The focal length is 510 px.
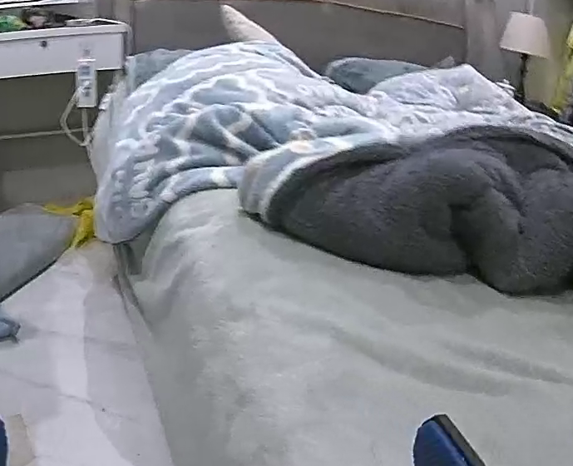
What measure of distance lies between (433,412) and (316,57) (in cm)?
167.9

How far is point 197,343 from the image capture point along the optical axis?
56.0 cm

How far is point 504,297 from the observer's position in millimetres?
526

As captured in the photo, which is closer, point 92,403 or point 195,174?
point 195,174

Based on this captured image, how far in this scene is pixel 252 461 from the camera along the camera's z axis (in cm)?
38.7

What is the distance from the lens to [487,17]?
7.488 ft

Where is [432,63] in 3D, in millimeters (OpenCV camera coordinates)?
(643, -725, 2059)

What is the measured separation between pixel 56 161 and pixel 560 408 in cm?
178.8

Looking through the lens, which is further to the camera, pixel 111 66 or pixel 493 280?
pixel 111 66

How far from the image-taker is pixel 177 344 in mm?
649

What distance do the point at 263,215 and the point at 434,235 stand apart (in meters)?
0.207

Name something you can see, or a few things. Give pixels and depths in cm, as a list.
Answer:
- blue patterned quilt (179, 121): 83.2 cm
- dark grey fleece blanket (503, 212): 52.8 cm
- grey cushion (12, 245): 127.9 cm
- bed (337, 428): 34.7 cm
- tiled floor (62, 354): 101.5 cm

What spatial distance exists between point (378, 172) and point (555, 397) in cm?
31.4

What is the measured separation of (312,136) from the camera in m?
0.748

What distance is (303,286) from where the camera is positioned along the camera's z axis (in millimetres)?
514

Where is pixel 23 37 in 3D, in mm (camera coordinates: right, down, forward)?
(-755, -603, 1298)

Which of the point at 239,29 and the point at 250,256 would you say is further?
the point at 239,29

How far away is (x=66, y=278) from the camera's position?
1.316m
